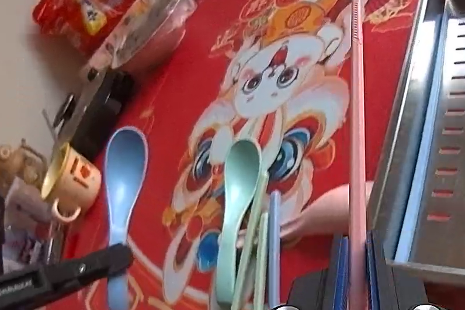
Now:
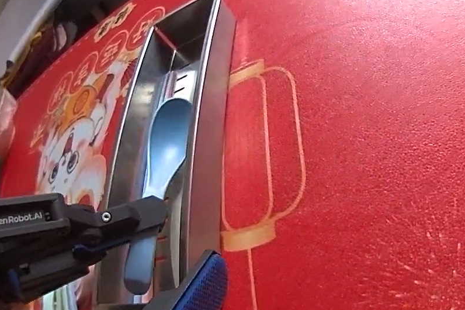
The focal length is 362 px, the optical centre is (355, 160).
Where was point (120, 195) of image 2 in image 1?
[405, 133]
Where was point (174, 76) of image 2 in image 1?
[454, 20]
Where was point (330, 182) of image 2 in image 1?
out of view
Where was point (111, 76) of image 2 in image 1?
out of view
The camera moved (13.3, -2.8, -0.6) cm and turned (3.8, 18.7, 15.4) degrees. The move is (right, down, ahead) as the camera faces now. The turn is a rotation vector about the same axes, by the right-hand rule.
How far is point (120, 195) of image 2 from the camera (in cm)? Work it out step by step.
In image 1: (405, 133)
Lens distortion: too large to triangulate
Depth ≈ 23.3 cm
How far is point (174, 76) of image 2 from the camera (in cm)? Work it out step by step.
In image 1: (454, 20)
Lens distortion: too large to triangulate
Depth ≈ 32.0 cm
